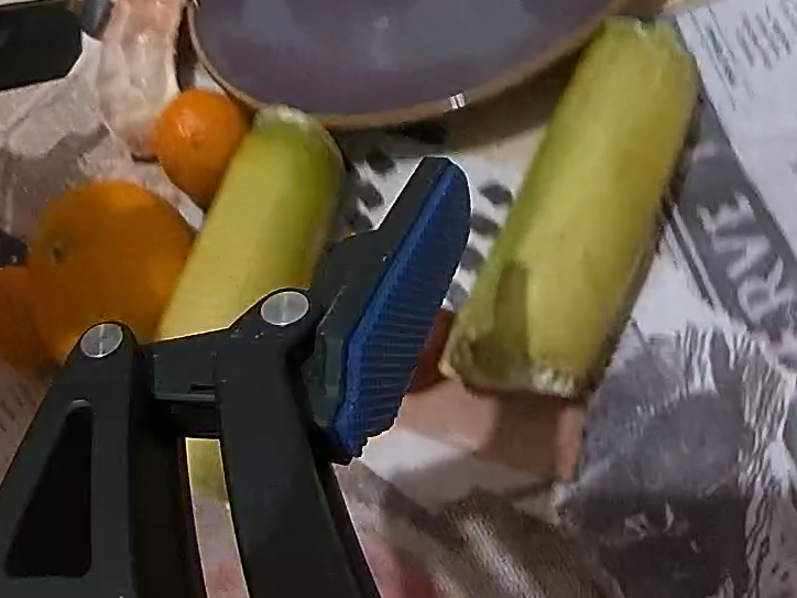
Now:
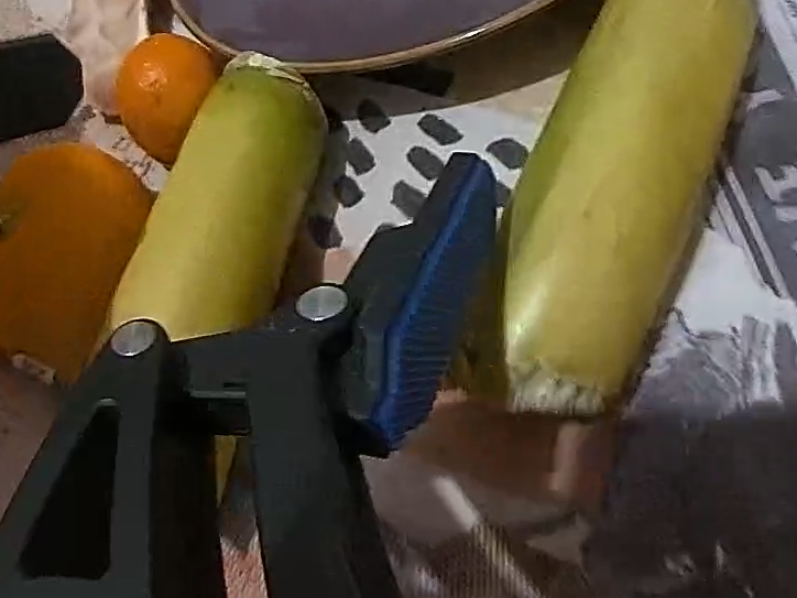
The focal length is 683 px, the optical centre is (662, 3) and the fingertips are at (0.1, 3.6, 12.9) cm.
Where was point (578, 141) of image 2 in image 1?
[553, 188]
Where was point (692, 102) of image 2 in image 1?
[645, 157]
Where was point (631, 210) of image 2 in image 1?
[596, 239]
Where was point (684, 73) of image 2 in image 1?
[638, 134]
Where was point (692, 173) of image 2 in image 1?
[645, 211]
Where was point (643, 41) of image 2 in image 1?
[606, 108]
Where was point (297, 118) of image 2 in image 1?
[323, 165]
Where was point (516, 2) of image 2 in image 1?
[498, 70]
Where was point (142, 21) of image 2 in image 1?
[171, 74]
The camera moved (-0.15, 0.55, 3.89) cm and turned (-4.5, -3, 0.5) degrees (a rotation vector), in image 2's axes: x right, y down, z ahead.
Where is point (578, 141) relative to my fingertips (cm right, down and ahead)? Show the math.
Same point in image 1: (553, 188)
Lens distortion: too large to triangulate
Depth ≈ 13.0 cm
Right of the camera = (x - centre x) × depth / focal length = (578 - 662) × 13.0 / 683 = -1.6 cm
Down from the camera = (y - centre y) × depth / focal length = (141 - 3) × 13.0 / 683 = 2.6 cm
Offset = (right, down, depth) - fingertips = (-1.6, 2.6, 13.0) - (0.1, 3.6, 12.9) = (-1.7, -1.0, 0.1) cm
Would closing now pinch that exact spot? yes
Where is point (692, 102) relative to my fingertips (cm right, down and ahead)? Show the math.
Same point in image 1: (645, 157)
Lens distortion: too large to triangulate
Depth ≈ 13.9 cm
Right of the camera = (x - centre x) × depth / focal length = (692 - 662) × 13.9 / 683 = 0.6 cm
Down from the camera = (y - centre y) × depth / focal length = (102 - 3) × 13.9 / 683 = 2.0 cm
Offset = (right, down, depth) - fingertips = (0.6, 2.0, 13.9) - (0.1, 3.6, 12.9) = (0.5, -1.6, 1.0) cm
Would closing now pinch that exact spot? maybe
